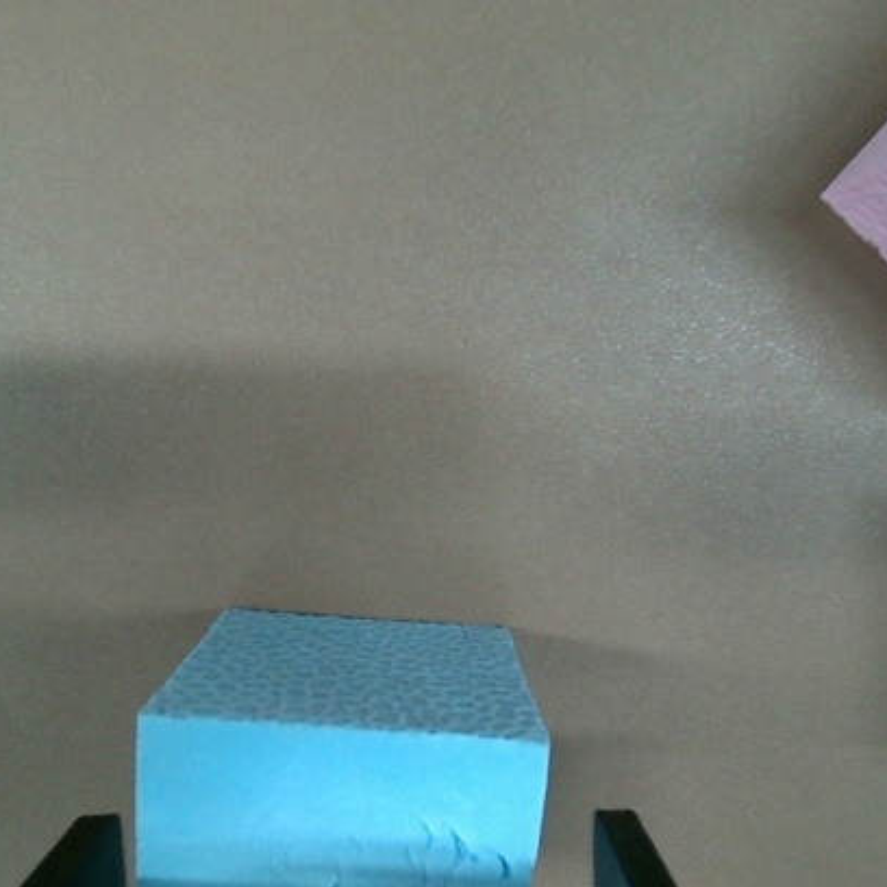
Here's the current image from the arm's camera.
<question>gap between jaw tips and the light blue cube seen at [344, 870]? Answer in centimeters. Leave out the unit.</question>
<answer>4.3</answer>
